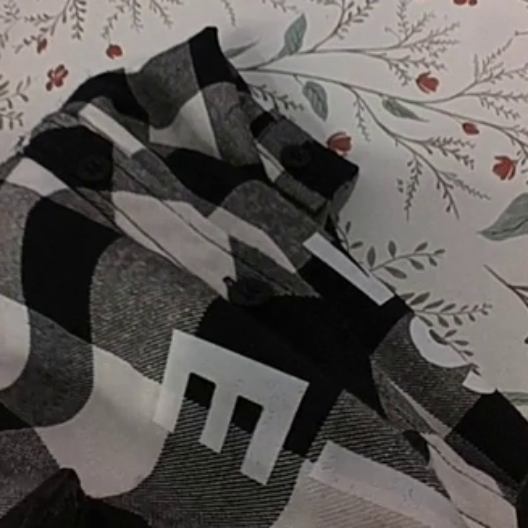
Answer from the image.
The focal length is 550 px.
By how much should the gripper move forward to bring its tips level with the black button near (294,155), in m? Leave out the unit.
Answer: 0.160
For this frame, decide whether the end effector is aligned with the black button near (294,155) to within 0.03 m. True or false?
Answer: True
